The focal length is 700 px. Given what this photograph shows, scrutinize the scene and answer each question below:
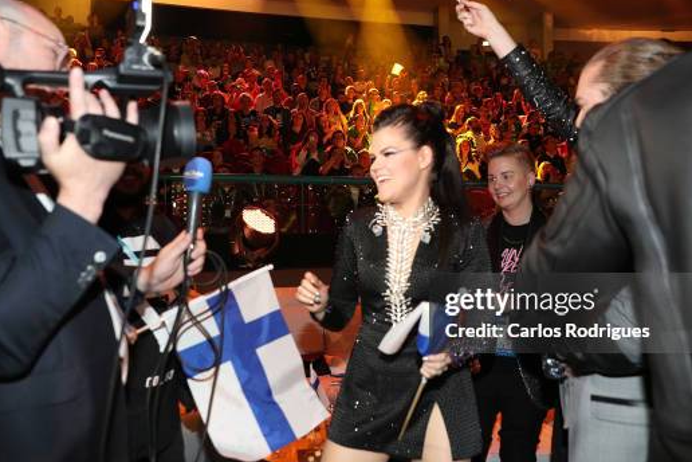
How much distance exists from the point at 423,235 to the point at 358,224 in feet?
0.86

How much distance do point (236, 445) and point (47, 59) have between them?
1596 millimetres

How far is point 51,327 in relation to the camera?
143 cm

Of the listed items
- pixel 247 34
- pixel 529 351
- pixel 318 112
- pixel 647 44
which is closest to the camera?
pixel 647 44

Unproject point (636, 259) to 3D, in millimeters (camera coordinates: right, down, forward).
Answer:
(507, 50, 1209)

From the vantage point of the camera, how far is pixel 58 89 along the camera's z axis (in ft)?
5.06

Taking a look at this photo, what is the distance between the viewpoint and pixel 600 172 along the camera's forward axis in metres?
1.23

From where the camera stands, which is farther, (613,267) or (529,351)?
(529,351)

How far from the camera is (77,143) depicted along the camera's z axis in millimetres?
1420

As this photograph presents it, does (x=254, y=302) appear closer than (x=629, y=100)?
No

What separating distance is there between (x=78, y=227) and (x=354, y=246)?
4.69 feet

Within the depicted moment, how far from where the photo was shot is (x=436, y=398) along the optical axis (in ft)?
8.40

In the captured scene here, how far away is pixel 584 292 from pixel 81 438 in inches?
50.2

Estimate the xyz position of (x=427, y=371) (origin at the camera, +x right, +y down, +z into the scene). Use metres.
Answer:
(0.28, 0.48, 2.41)

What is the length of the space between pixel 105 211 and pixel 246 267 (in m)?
2.55

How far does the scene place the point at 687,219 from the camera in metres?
1.11

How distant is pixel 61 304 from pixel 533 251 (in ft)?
3.21

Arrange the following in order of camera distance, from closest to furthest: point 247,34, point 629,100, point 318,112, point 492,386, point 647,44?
point 629,100 < point 647,44 < point 492,386 < point 318,112 < point 247,34

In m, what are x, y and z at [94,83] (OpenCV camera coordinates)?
(-0.54, -0.32, 1.51)

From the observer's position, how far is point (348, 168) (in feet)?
29.6

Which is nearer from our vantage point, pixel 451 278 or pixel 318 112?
pixel 451 278

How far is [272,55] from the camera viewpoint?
46.3 feet

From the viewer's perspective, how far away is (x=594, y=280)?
1.72 meters
